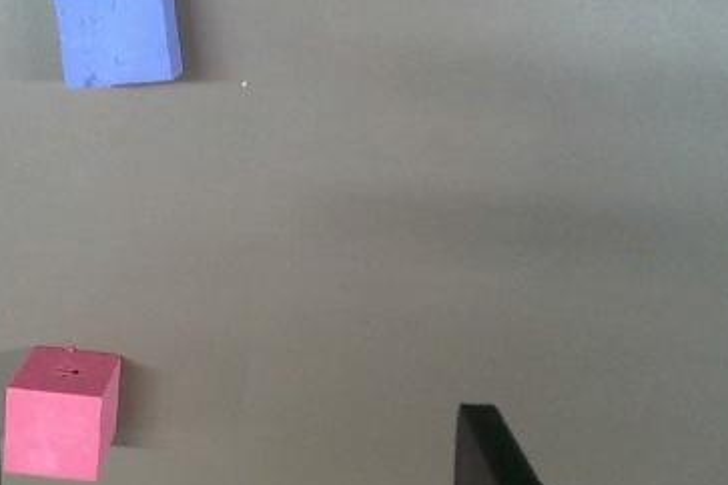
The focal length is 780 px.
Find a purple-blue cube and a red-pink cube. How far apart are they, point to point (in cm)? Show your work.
Purple-blue cube: pixel (117, 35), depth ≈ 44.1 cm
Red-pink cube: pixel (63, 411), depth ≈ 48.3 cm
Difference across the image ≈ 23.2 cm
Depth difference = 48.3 − 44.1 = 4.2 cm
Total distance = √(difference across the image² + depth difference²) = √(23.2² + 4.2²) = 23.6 cm
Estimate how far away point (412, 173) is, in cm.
51.6
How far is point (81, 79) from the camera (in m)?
0.445
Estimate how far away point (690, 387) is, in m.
0.544
